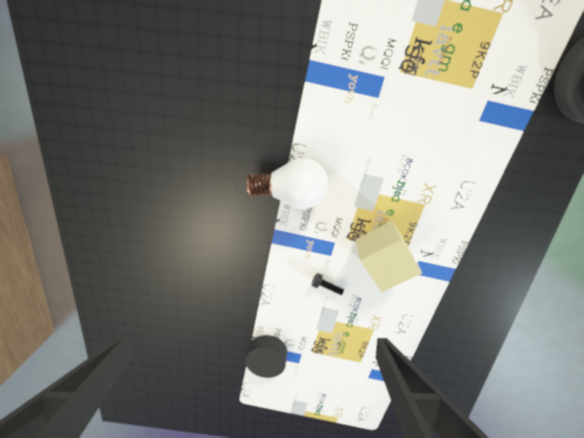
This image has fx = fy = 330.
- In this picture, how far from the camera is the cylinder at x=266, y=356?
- 461 mm.
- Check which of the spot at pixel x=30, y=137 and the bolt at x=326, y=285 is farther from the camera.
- The spot at pixel x=30, y=137.
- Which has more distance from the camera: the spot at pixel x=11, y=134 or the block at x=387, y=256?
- The spot at pixel x=11, y=134.
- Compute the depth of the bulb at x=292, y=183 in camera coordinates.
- 328 mm.
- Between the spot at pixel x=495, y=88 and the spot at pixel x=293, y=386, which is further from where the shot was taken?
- The spot at pixel x=293, y=386.
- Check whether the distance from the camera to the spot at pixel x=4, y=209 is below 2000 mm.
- Yes.
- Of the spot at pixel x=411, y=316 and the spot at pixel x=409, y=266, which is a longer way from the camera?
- The spot at pixel x=411, y=316.
